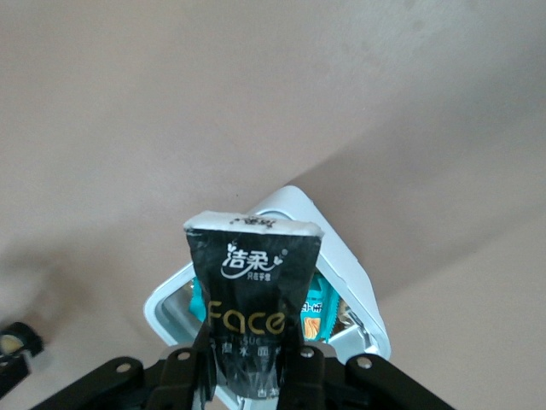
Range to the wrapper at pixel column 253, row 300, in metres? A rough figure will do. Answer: I'd estimate 0.11 m.
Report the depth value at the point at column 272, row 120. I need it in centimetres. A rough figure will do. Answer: Maybe 33 cm.
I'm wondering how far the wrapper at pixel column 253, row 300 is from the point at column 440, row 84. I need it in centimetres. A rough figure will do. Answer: They're about 28 cm apart.
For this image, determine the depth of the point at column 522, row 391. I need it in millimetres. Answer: It's roughly 361 mm from the lens.
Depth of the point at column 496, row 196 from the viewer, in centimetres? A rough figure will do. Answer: It's about 31 cm away.
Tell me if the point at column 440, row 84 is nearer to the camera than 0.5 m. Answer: Yep
